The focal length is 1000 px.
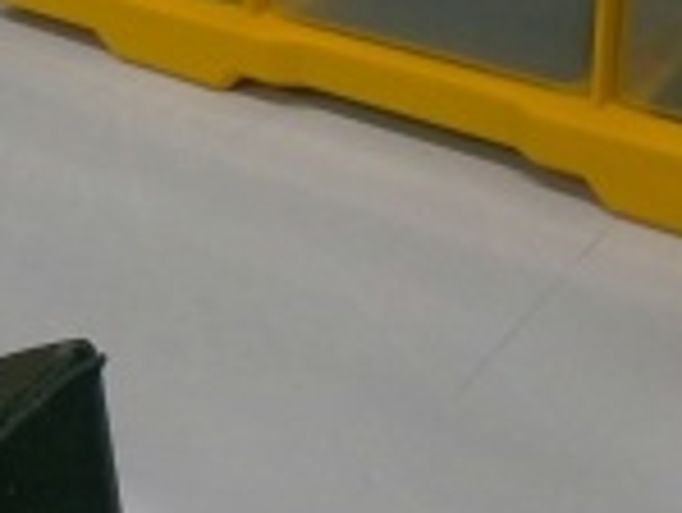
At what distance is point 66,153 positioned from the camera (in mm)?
316

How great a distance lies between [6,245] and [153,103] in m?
0.082

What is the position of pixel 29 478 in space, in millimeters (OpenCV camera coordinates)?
(-21, 15, 71)

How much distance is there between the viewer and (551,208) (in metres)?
0.270

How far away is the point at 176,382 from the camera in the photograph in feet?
0.742

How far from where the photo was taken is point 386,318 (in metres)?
0.238

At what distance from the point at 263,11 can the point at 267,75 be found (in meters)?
0.020

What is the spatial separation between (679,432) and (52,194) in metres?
0.186

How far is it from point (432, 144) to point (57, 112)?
0.121m

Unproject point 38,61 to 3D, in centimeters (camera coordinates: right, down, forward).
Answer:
(-10.1, -6.6, 37.3)

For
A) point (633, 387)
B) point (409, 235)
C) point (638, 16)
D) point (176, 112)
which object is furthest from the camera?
point (176, 112)

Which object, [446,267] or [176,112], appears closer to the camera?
[446,267]

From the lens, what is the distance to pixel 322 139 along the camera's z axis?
0.312 m

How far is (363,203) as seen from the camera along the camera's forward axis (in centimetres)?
28.1

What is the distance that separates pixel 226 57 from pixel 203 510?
17.6cm

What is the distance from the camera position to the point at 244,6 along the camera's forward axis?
0.331m

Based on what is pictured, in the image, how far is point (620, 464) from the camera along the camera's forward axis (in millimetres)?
192

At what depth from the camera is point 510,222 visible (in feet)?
0.874

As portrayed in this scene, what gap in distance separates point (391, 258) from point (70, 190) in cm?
9.8

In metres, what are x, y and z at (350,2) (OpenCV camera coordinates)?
(0.004, -0.074, 0.303)

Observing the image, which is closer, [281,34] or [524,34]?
[524,34]

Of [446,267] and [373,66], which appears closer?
[446,267]

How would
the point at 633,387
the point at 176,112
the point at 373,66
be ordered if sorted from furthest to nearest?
the point at 176,112 → the point at 373,66 → the point at 633,387
